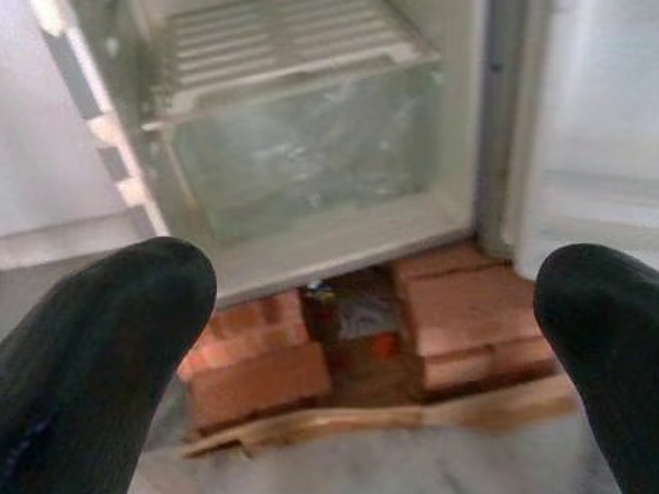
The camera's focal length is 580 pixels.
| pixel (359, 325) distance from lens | 98.5 centimeters |
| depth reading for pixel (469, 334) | 77.2 centimeters |
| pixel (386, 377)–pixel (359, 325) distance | 11.1 centimeters |
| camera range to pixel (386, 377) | 91.0 centimeters |
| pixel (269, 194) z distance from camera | 81.5 centimeters |
